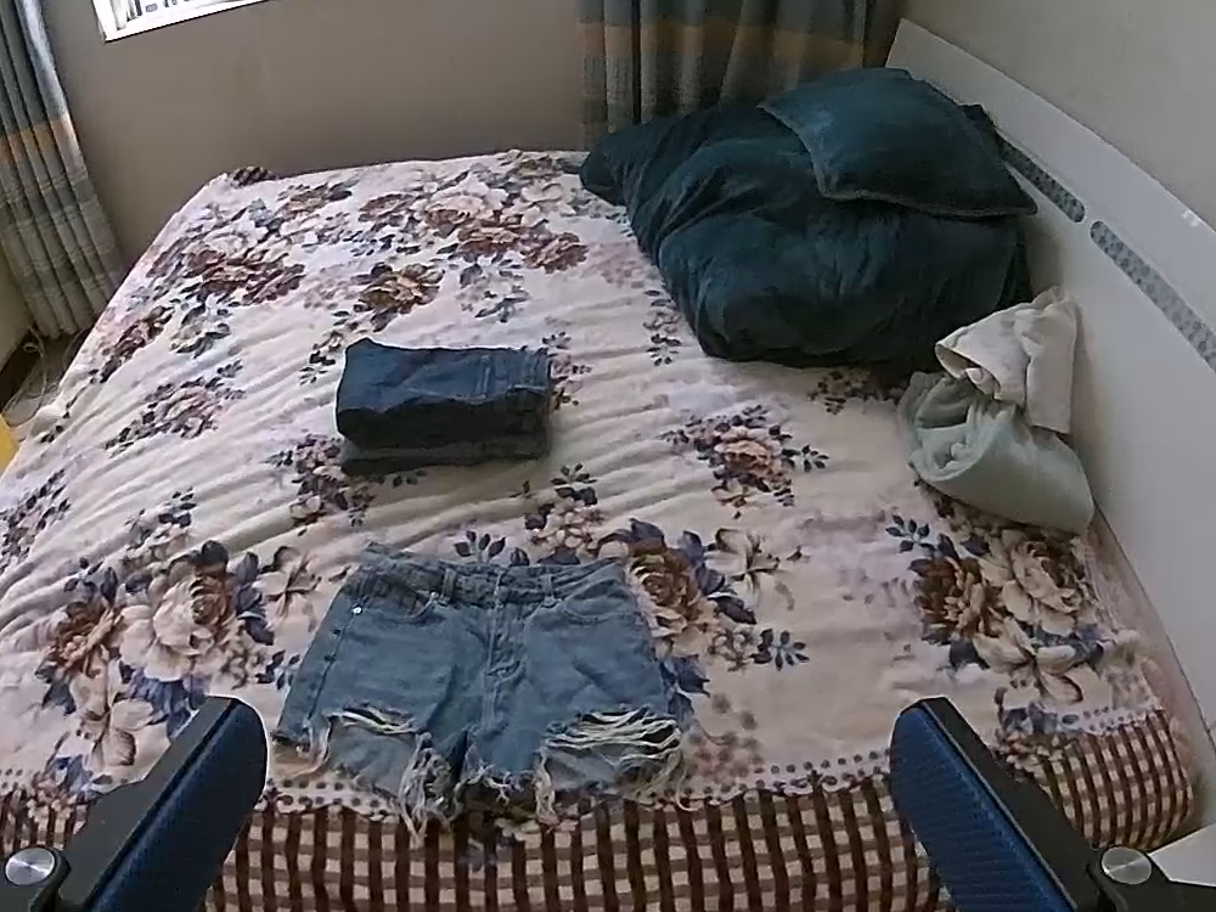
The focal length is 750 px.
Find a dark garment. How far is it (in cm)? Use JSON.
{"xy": [404, 400], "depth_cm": 103.6}
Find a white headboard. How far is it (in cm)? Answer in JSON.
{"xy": [1202, 493], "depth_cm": 81.9}
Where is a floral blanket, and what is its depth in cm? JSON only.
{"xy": [174, 525], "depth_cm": 100.5}
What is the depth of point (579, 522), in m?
1.02
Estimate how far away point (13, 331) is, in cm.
207.4
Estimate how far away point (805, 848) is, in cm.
70.8
